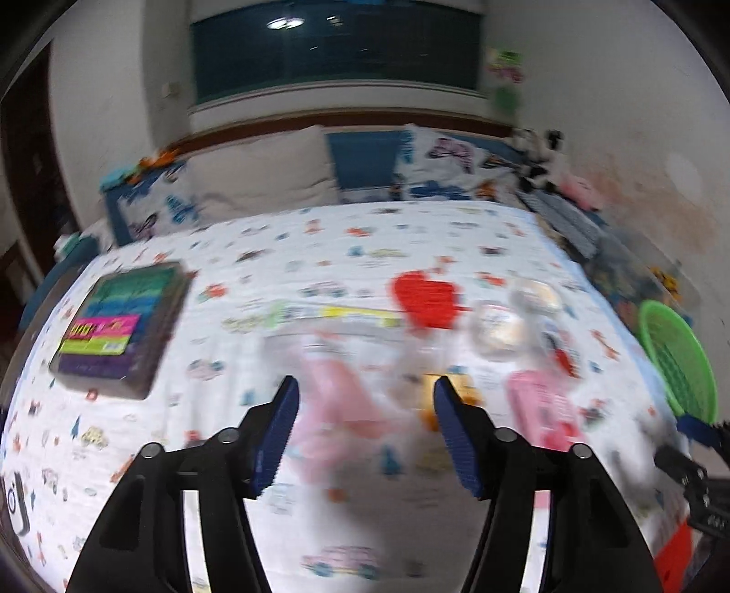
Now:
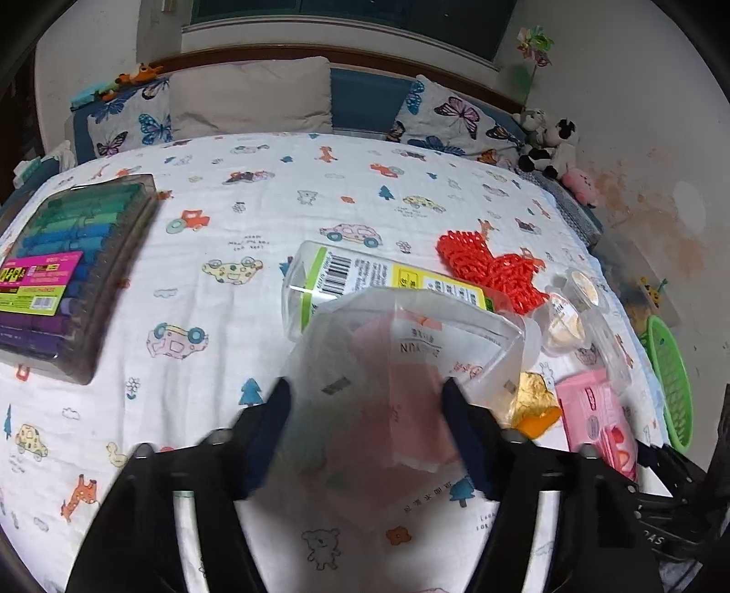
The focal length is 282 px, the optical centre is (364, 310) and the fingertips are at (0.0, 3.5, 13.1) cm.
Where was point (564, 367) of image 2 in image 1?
[514, 367]
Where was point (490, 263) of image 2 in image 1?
[423, 293]
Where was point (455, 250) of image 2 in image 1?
[398, 288]
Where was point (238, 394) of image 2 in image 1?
[246, 399]
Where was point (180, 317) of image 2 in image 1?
[207, 355]
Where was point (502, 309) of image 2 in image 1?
[426, 328]
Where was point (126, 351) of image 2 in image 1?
[171, 378]
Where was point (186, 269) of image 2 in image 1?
[211, 325]
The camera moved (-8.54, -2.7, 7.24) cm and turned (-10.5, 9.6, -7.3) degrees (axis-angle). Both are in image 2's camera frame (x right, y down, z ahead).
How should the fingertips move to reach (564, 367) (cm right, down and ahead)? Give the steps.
Same point in image 1: (514, 367)
Lens distortion: too large to triangulate
Estimated depth ≈ 21.1 cm
Right of the camera ≈ 18.8 cm
Down from the camera ≈ 5.4 cm
Offset = (right, down, depth) − fingertips = (18.8, 5.4, 21.1) − (0.0, 3.5, 13.1) = (18.8, 1.9, 8.0) cm
Is that point where the fingertips would close? no
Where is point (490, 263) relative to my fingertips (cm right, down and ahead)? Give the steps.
Same point in image 1: (423, 293)
Lens distortion: too large to triangulate
Estimated depth ≈ 19.4 cm
Right of the camera ≈ 9.5 cm
Down from the camera ≈ -3.5 cm
Offset = (right, down, depth) − fingertips = (9.5, -3.5, 19.4) − (0.0, 3.5, 13.1) = (9.5, -7.0, 6.3) cm
Is that point where the fingertips would close? no
